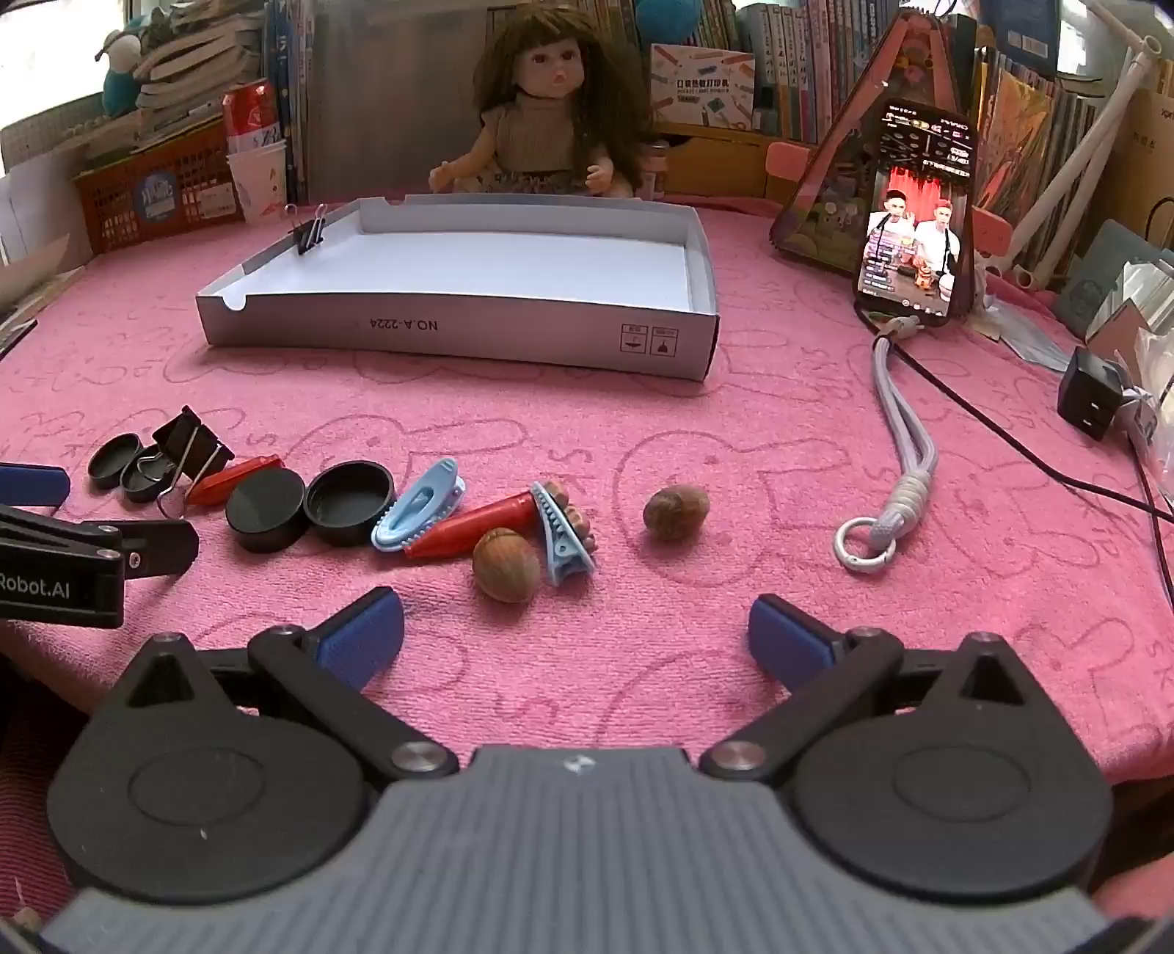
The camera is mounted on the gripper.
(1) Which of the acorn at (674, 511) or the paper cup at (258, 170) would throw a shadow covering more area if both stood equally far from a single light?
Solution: the paper cup
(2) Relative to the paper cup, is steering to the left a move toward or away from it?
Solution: toward
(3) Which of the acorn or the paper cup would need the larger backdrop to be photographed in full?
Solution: the paper cup
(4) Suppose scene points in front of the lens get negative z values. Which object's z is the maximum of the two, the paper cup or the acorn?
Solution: the acorn
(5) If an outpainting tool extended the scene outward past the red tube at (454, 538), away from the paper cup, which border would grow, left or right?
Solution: right
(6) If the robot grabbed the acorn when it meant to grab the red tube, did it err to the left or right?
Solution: right
